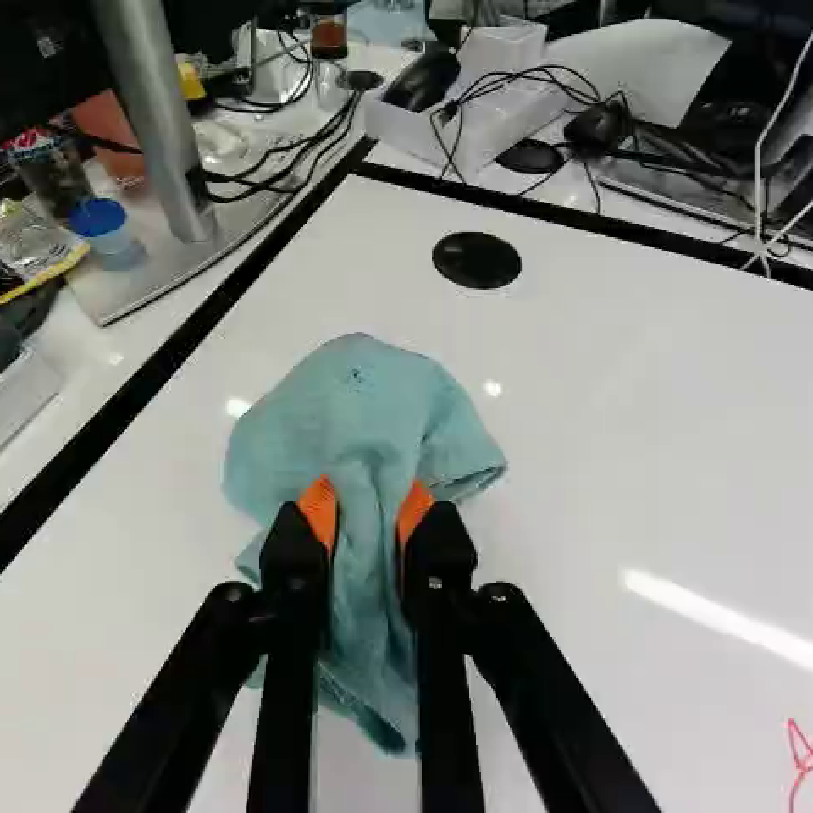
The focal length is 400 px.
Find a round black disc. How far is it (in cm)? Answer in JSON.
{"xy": [470, 258], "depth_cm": 40.1}
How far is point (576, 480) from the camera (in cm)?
27.6
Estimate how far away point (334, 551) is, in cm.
12.9
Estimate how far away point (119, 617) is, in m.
0.226
